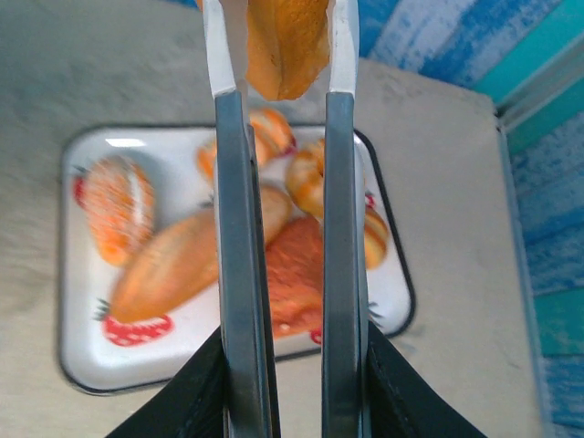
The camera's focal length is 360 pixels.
Where is the long loaf located with respect to the camera? Answer as x, y, z in centimeters, with axes x right, y down, z forward.
(-9.2, 3.8, 31.3)

What is the position of the sugared roll expressed in the camera frame? Axes: x right, y down, z forward. Answer in centimeters.
(-15.6, -0.2, 31.3)

